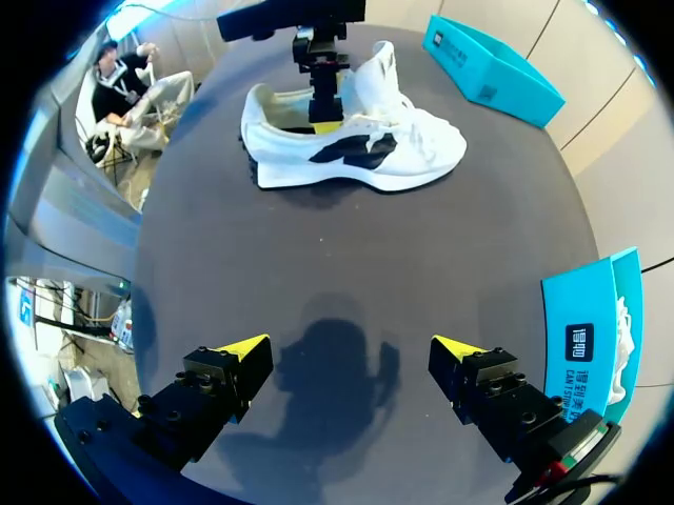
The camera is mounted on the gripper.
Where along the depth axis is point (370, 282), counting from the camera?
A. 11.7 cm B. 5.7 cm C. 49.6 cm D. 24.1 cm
D.
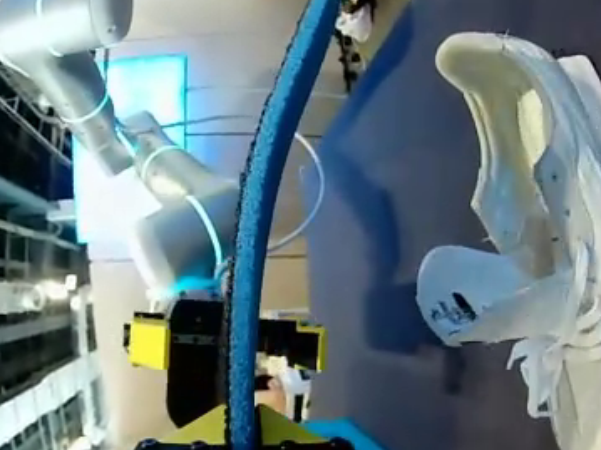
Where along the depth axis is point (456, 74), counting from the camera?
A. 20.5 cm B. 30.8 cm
A.
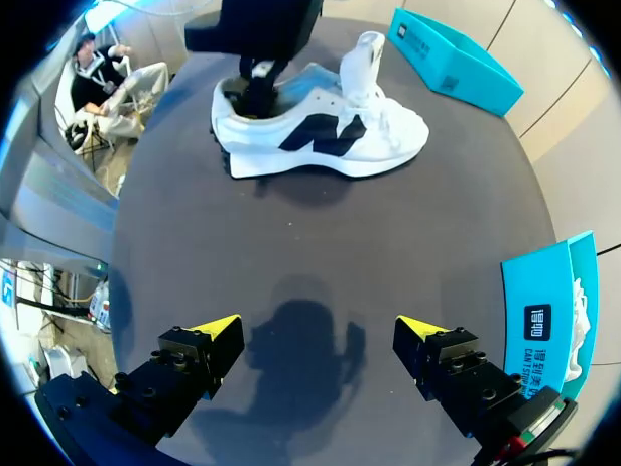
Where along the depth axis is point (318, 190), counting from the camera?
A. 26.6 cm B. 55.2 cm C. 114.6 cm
A.
